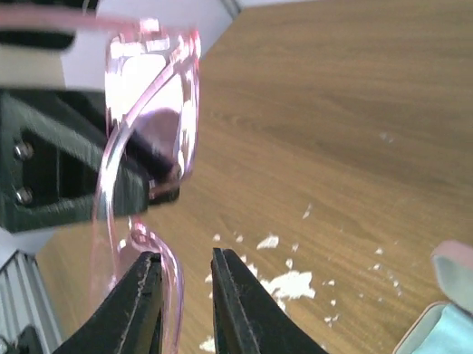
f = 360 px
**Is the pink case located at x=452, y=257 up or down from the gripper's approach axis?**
down

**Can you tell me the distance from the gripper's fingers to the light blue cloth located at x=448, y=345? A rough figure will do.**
approximately 27 centimetres

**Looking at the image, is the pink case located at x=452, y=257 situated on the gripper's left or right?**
right

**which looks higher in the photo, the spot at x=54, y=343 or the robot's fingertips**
the robot's fingertips

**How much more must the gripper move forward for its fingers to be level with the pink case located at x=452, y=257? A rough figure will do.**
approximately 9 centimetres

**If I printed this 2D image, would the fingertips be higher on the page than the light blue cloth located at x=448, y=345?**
yes

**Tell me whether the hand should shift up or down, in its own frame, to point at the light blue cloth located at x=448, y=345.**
down

